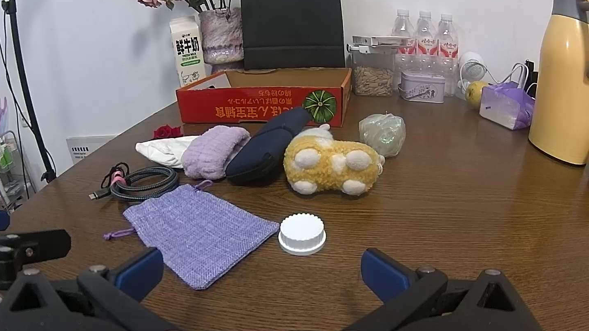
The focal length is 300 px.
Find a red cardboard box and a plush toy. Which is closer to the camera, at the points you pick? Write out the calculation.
Red cardboard box: pixel (229, 97), depth ≈ 54.3 cm
Plush toy: pixel (317, 163), depth ≈ 29.9 cm
Compare the depths: 29.9 < 54.3
Closer to the camera: plush toy
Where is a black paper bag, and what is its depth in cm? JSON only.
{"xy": [293, 25], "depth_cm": 66.5}
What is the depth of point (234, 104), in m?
0.548
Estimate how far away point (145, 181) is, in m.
0.391
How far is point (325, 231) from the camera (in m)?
0.271
